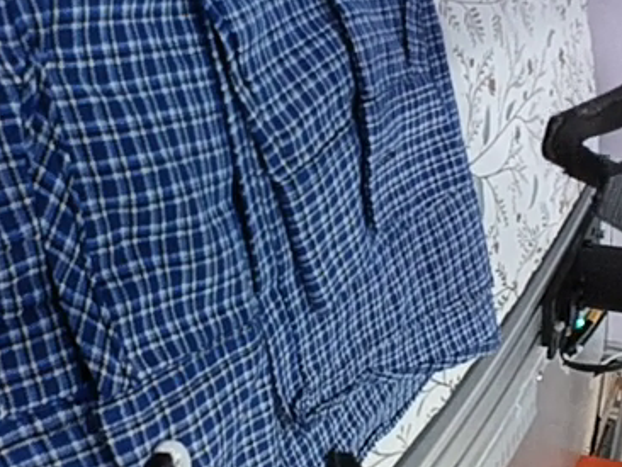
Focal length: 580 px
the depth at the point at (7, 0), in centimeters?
I'd say 9.9 centimeters.
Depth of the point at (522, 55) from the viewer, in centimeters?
Looks like 36.9 centimeters.
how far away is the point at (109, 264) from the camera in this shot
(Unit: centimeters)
Maybe 12.5 centimeters.
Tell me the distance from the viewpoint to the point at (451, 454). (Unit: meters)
Roughly 0.340 meters.
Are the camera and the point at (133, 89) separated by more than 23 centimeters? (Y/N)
N.
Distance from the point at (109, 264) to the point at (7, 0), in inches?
Somewhere around 2.4 inches.
